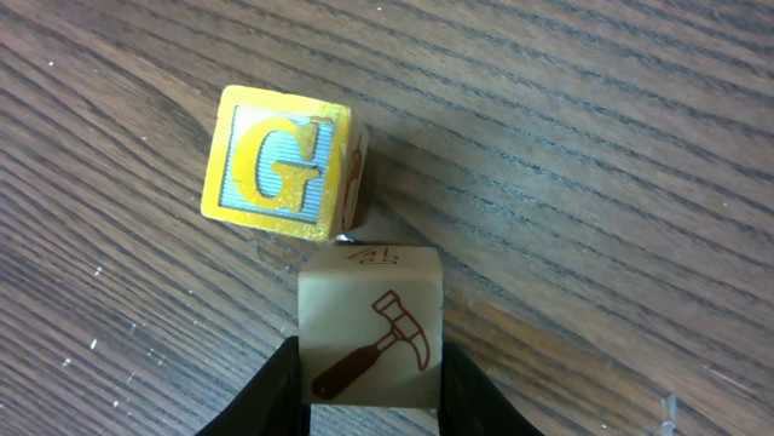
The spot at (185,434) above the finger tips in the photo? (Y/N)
N.

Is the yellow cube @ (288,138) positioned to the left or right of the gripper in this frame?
Hmm, left.

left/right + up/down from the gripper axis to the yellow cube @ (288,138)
It's 20 millimetres left and 51 millimetres up in the gripper's frame.

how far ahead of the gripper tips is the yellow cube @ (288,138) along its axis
11 millimetres in the pointing direction.

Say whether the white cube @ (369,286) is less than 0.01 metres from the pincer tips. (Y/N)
N

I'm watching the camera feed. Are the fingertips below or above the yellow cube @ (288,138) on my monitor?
The fingertips appear below the yellow cube @ (288,138) in the photo.

